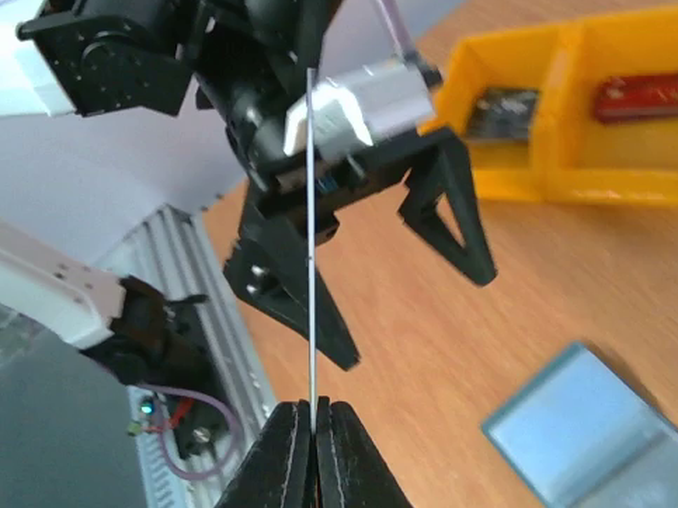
[INFO] line length the red credit card near (645,96) to pixel (559,173) (meters): 0.132
[INFO] camera-to-red credit card near (645,96) distance (meters): 0.527
[INFO] depth reading for pixel (143,489) (meters): 0.576
[INFO] proximity winner pixel (274,475) vs pixel (675,503): pixel (274,475)
